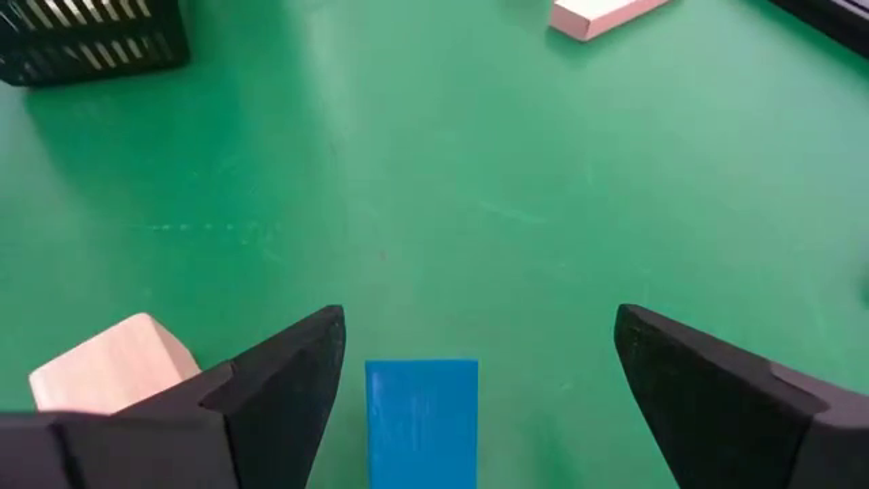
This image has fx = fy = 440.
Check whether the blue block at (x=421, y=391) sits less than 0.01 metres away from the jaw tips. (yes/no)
no
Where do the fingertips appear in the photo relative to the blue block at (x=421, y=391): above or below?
above
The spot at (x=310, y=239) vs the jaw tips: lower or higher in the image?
higher
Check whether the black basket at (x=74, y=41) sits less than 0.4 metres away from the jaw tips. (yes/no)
yes
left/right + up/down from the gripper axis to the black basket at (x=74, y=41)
left 0.179 metres, up 0.074 metres
